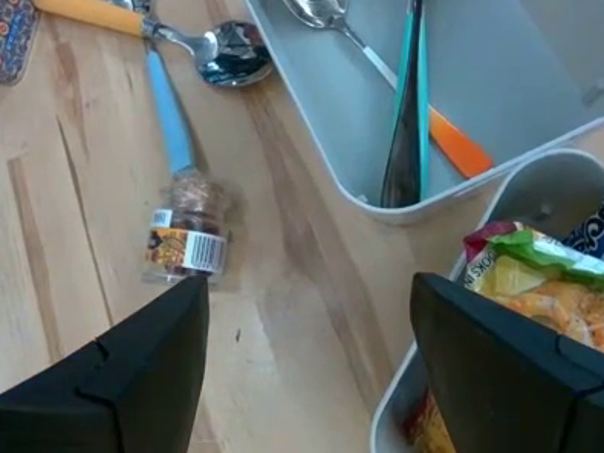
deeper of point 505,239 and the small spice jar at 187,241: the small spice jar at 187,241
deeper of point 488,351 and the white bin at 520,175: the white bin at 520,175
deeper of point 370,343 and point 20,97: point 20,97
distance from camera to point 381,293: 10.3 inches
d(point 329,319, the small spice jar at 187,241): 3.3 inches
